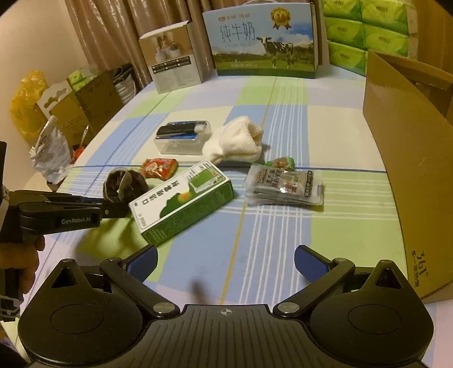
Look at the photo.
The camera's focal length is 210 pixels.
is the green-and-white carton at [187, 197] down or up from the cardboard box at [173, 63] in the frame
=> Down.
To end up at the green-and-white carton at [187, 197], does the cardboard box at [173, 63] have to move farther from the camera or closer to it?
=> Closer.
